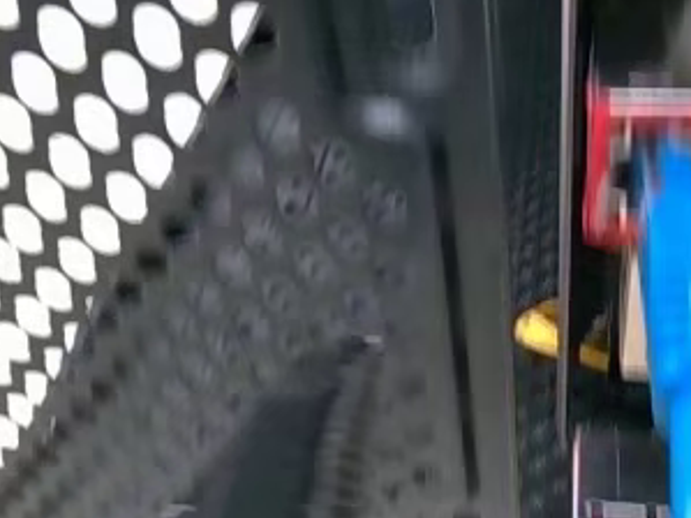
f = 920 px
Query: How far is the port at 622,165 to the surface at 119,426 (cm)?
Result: 10.2
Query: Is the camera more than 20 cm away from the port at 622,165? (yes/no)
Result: No
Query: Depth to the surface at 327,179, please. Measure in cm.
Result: 12.1
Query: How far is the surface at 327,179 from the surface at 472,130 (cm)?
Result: 2.1
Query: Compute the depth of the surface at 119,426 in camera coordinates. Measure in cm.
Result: 16.5
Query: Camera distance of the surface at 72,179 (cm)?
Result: 13.3
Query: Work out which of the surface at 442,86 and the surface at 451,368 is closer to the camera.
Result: surface at 442,86
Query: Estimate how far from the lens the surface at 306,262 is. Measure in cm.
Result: 13.1
